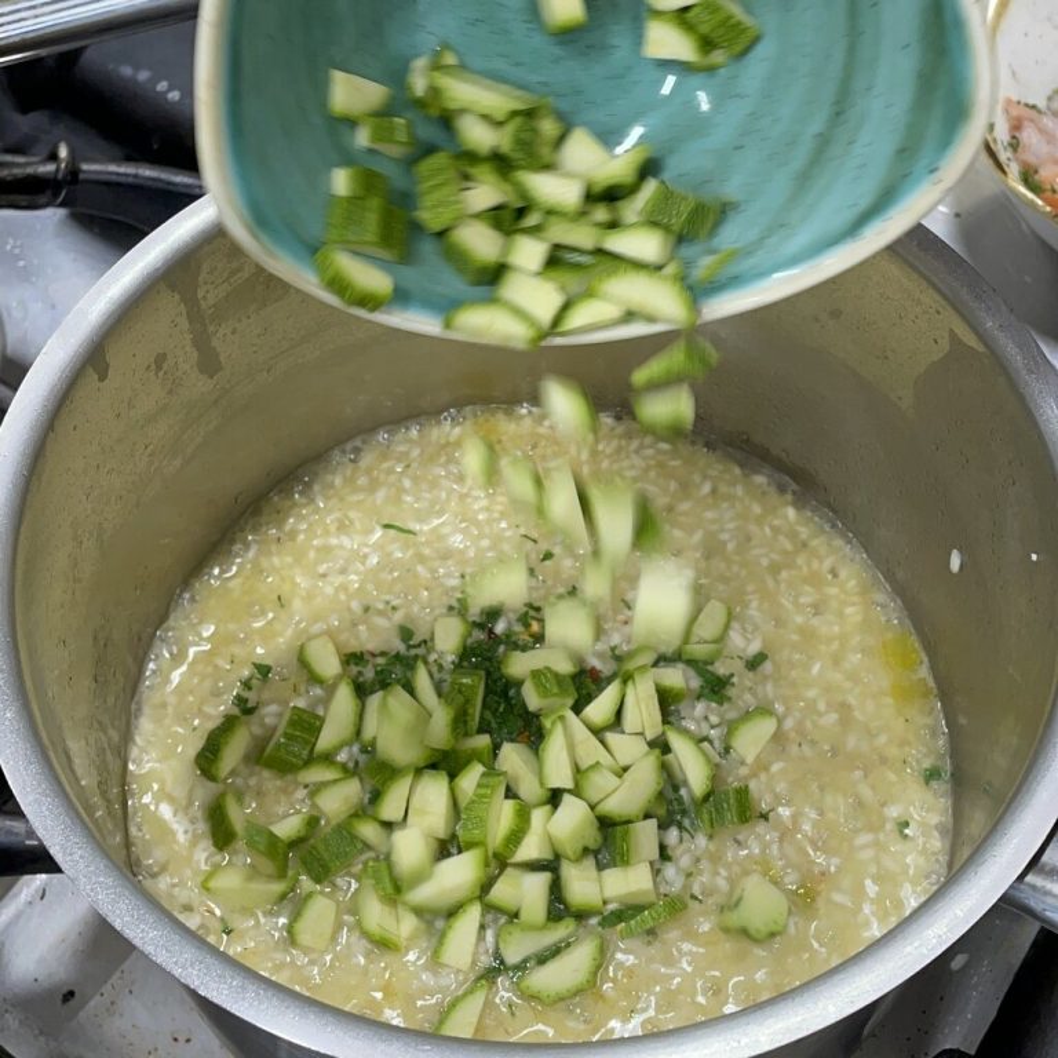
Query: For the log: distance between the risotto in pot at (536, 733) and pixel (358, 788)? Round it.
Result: roughly 5 centimetres
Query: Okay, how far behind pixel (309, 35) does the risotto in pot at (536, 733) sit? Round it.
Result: roughly 11 centimetres
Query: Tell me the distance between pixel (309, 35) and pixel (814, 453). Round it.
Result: roughly 23 centimetres
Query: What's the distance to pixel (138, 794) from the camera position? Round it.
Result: roughly 56 centimetres
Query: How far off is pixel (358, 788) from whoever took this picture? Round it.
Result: roughly 55 centimetres
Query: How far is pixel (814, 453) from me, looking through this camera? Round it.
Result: roughly 60 centimetres
